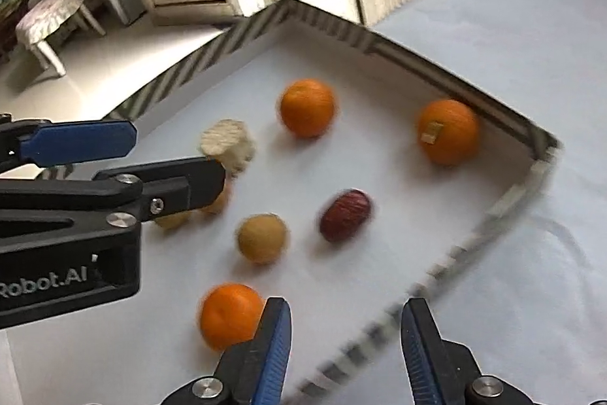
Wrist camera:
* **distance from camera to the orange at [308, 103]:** 208mm
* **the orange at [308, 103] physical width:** 30mm
